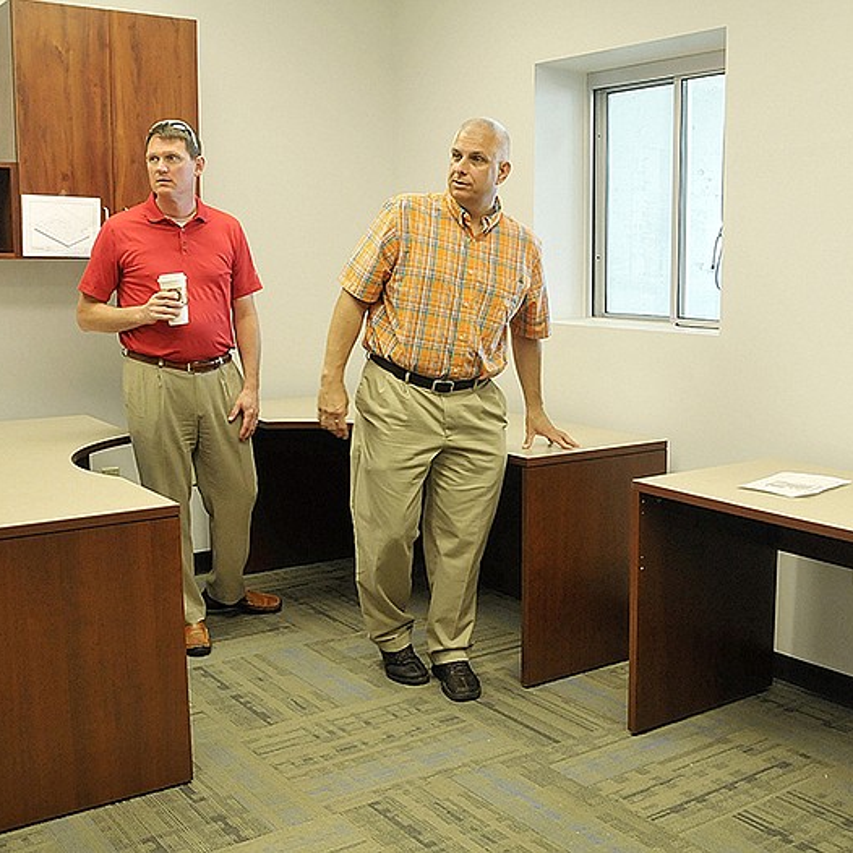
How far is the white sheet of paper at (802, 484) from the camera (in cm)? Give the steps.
Edge pixels: (742, 485), (849, 484)
Actual size ≈ 26.9 cm
Size in pixels = √((849 - 742)² + (485 - 484)²) = 107 px
Focal length ≈ 1210 px
Depth = focal length · actual size / size in pixels = 1210 · 26.9 / 107 = 304.2 cm
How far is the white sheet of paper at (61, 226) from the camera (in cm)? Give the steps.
Edge pixels: (20, 221), (103, 221)
Actual size ≈ 27.2 cm
Size in pixels = 103 - 20 = 83 px
Depth = focal length · actual size / size in pixels = 1210 · 27.2 / 83 = 396.5 cm
